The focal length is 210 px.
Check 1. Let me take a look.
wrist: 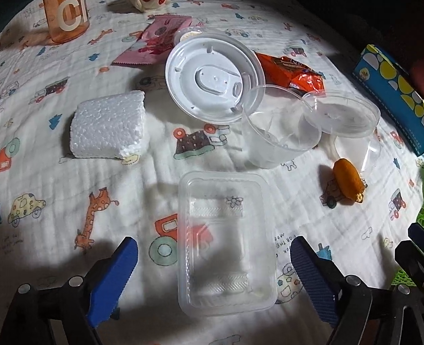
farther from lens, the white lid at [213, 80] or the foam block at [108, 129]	The white lid.
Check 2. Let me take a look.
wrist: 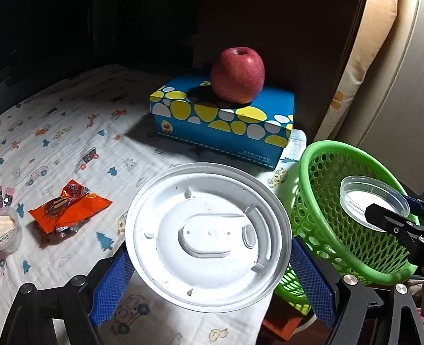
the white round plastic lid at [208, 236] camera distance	0.114m.
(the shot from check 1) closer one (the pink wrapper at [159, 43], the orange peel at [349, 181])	The orange peel.
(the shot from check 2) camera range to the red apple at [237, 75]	0.251m.
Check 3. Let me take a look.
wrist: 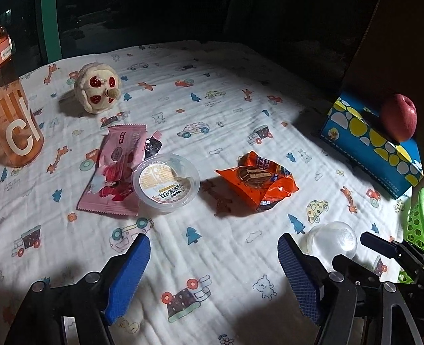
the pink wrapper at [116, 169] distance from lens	0.234m.
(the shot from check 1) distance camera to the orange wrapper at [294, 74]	0.206m.
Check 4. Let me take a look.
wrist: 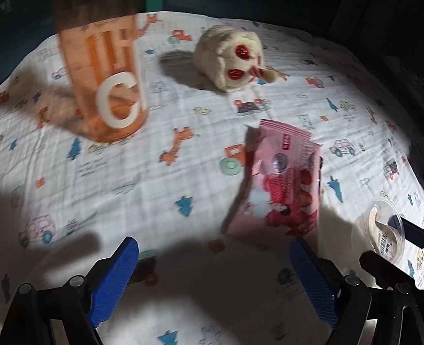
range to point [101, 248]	0.144m.
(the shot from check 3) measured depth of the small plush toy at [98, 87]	0.269m.
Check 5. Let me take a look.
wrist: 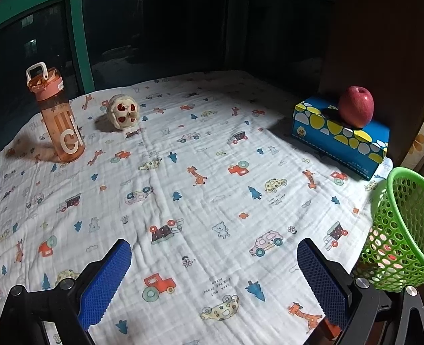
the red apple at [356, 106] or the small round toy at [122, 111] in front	The red apple.
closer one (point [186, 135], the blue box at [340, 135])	The blue box at [340, 135].
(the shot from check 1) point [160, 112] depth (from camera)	0.182m.
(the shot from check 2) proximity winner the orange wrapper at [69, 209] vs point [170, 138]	The orange wrapper at [69, 209].
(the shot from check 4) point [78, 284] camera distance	0.065m.
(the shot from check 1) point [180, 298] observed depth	0.119m.
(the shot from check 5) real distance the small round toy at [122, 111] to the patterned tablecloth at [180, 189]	0.254m.
